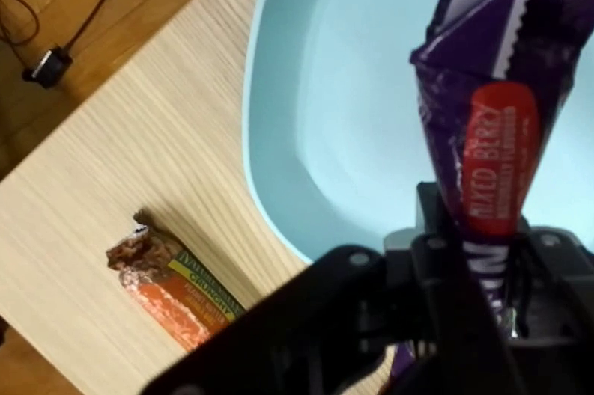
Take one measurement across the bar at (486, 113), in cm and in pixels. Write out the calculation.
Physical size ≈ 3.2 cm
Endpoints: (417, 87), (549, 137)
Apparent size = √((549 − 417)² + (137 − 87)²) = 141 px
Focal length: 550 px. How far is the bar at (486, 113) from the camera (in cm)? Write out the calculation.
Depth = focal length × physical size ÷ apparent size = 550 × 3.2 ÷ 141 = 12.5 cm
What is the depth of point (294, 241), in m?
0.283
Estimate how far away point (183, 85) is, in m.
0.294
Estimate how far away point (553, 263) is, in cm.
11.6
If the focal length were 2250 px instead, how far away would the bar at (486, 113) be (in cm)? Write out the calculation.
Depth = focal length × physical size ÷ apparent size = 2250 × 3.2 ÷ 141 = 51.1 cm
